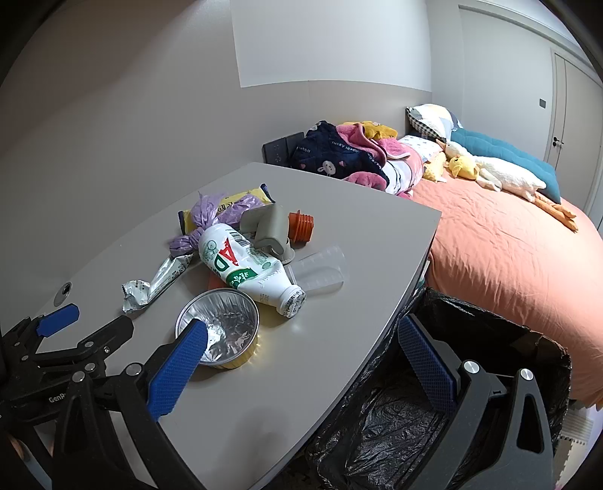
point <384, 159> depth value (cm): 59
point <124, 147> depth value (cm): 32
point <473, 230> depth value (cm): 73
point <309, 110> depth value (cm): 67
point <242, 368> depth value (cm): 19
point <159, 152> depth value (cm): 38
